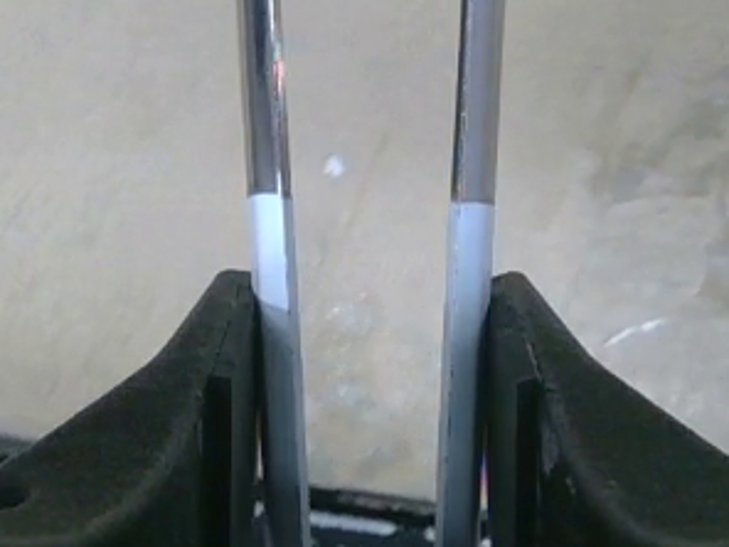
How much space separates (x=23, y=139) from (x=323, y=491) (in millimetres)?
138

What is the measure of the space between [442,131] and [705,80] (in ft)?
0.25

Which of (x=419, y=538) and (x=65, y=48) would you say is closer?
(x=65, y=48)

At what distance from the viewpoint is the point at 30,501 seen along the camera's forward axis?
0.07 meters

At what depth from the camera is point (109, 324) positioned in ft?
1.05

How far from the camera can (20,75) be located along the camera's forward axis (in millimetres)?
305

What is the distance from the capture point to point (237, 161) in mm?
306

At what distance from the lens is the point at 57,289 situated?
1.048ft

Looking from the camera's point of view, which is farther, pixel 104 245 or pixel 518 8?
pixel 104 245

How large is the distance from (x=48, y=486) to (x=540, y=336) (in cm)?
5.7

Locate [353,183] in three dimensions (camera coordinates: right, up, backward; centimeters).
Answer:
(-0.3, 2.6, -30.6)

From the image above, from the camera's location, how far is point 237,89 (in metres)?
0.30

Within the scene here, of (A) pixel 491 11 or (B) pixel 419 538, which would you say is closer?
(A) pixel 491 11

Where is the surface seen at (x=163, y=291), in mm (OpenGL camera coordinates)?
(-59, -5, -317)

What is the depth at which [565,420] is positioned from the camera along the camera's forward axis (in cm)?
9.3

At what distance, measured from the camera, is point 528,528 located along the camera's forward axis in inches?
2.98

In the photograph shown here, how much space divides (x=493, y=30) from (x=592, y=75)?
0.03 metres

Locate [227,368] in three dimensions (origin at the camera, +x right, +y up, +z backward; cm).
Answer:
(-1.3, -0.9, -10.6)

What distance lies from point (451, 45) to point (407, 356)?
91 millimetres

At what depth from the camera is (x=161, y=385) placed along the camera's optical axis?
103mm

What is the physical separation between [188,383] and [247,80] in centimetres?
20.7
